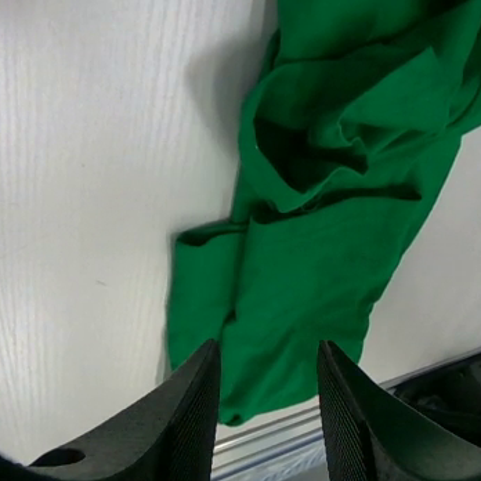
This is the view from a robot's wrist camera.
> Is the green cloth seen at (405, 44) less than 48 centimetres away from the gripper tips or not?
Yep
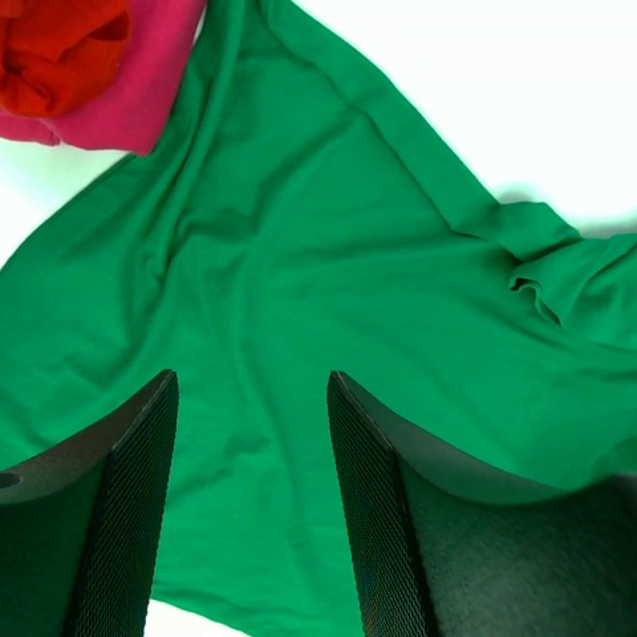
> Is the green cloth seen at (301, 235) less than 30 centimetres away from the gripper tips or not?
Yep
